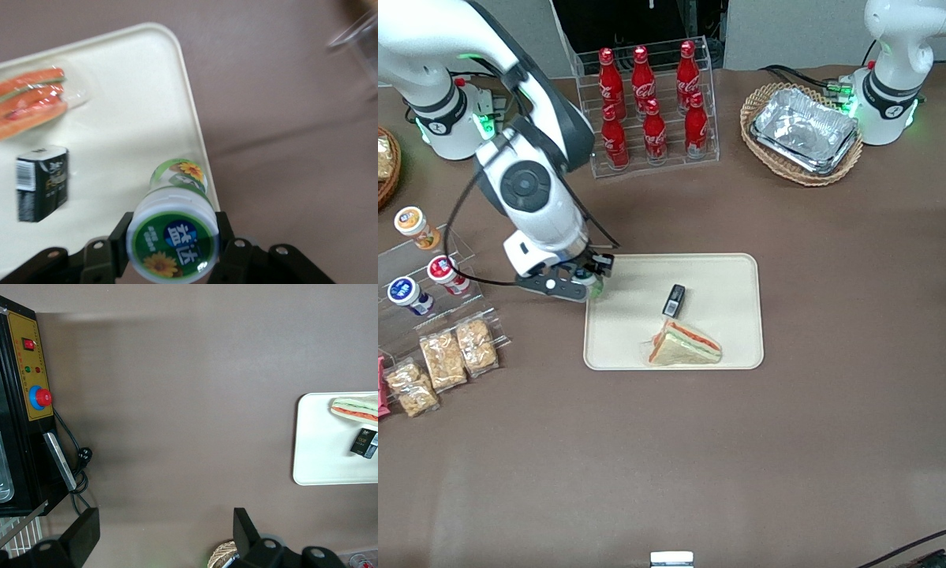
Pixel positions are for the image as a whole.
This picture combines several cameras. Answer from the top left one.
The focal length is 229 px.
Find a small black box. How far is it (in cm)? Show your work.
Pixel: (40, 182)
Endpoints: (41, 148), (41, 219)
Size in the image = 219 − 148 = 71 px
Actual size ≈ 8.0 cm
Depth = focal length × actual size / size in the image = 229 × 8.0 / 71 = 25.8 cm
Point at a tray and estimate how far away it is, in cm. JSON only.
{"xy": [118, 118], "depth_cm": 27.5}
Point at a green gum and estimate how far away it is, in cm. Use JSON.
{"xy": [173, 233], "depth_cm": 12.4}
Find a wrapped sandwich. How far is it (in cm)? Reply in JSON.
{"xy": [32, 100], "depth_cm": 22.6}
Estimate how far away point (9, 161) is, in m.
0.288
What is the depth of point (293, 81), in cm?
26.5
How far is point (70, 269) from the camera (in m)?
0.096
